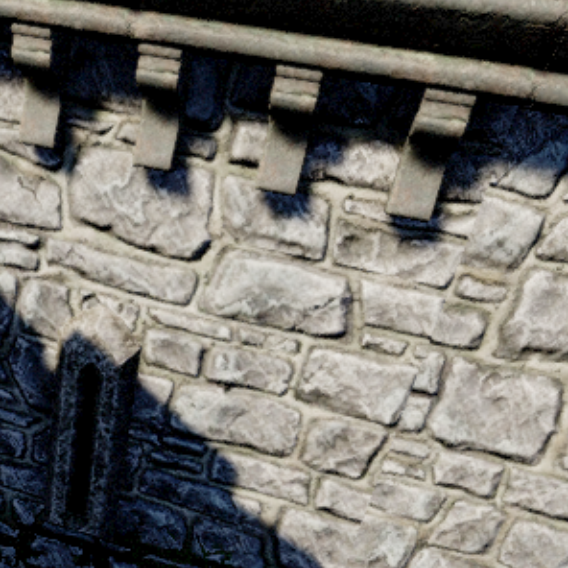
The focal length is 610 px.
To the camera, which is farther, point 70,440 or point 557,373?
point 70,440

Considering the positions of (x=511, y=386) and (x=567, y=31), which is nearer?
(x=567, y=31)

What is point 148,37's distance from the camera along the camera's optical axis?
4.66m

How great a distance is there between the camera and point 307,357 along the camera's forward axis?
18.1 ft

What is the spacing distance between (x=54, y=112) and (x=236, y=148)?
4.95ft

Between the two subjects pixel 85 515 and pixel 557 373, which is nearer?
pixel 557 373

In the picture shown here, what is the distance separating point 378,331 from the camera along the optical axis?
542 cm

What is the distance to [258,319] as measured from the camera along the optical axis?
548cm

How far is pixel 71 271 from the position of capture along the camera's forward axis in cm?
551

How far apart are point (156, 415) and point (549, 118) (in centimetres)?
386

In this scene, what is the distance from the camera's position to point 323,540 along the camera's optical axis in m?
5.90

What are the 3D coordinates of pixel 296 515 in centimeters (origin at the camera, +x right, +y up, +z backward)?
(14, -227, -587)

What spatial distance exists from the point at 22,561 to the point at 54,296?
3311 mm

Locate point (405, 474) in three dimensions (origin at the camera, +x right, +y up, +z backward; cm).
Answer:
(109, -176, -568)

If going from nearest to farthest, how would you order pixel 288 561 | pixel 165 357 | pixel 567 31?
1. pixel 567 31
2. pixel 165 357
3. pixel 288 561

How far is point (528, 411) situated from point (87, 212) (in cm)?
409

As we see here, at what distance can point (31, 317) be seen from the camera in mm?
5642

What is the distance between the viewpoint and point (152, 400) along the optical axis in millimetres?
5725

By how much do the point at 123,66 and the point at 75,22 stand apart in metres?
0.54

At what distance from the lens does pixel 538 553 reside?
574 centimetres

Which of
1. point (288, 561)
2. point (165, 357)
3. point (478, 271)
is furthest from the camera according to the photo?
point (288, 561)

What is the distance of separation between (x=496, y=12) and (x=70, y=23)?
2.79 metres

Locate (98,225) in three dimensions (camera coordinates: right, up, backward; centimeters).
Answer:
(-163, 51, -540)
